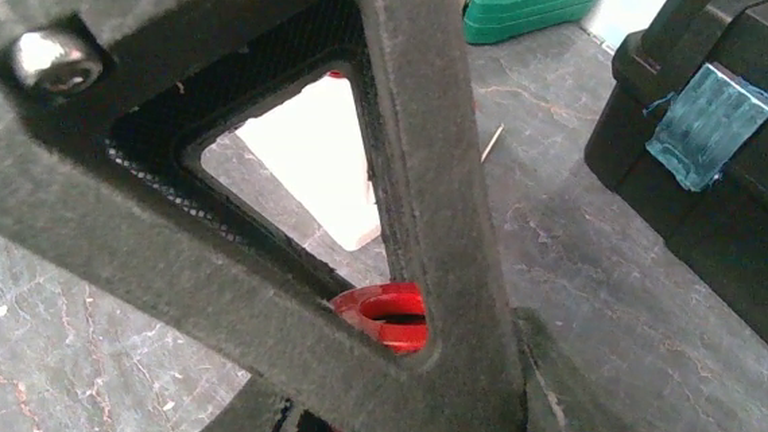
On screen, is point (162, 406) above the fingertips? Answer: No.
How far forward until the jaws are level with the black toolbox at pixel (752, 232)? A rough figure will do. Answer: About 19 cm, forward only.
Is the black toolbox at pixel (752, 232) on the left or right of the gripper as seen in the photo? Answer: The black toolbox at pixel (752, 232)? right.
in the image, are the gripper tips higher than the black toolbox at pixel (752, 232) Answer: No.
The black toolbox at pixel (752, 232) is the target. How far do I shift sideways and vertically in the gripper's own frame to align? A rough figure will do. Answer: Go 21 cm to the right and 11 cm down.
